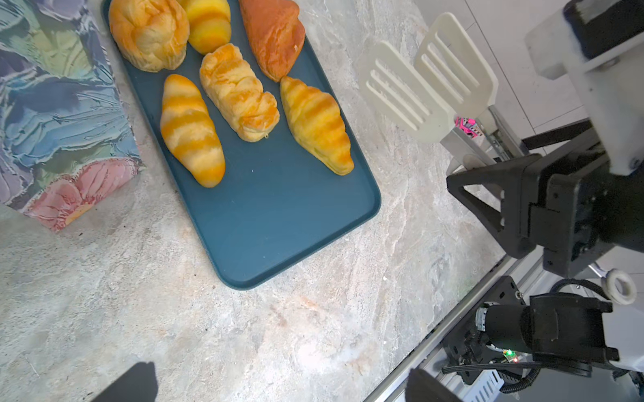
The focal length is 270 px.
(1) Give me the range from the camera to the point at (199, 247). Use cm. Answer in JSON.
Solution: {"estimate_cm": 30.1}
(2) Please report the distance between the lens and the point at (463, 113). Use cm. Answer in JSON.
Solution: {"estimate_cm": 27.7}
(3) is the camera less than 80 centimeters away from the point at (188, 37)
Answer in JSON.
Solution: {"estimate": true}
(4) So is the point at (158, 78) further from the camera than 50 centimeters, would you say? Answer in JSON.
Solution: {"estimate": false}
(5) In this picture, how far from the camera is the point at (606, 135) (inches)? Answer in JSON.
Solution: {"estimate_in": 6.7}
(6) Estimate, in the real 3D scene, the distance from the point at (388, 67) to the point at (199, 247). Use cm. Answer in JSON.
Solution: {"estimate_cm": 25.5}
